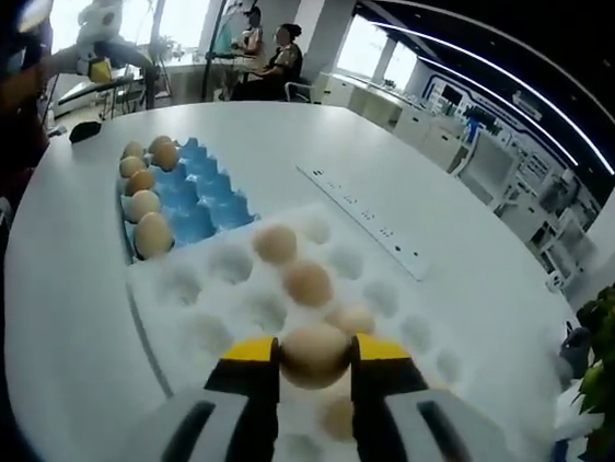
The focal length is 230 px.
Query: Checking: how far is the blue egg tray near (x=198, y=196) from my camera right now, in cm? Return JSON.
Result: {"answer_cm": 24.7}
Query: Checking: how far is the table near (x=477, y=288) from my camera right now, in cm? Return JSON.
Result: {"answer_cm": 30.6}
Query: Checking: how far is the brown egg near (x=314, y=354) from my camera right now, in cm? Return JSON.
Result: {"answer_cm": 9.5}
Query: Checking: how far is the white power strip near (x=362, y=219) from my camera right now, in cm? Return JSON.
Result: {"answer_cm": 35.0}
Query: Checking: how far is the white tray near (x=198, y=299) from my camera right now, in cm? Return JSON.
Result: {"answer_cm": 16.3}
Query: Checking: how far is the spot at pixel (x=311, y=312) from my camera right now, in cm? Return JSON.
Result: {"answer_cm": 18.0}
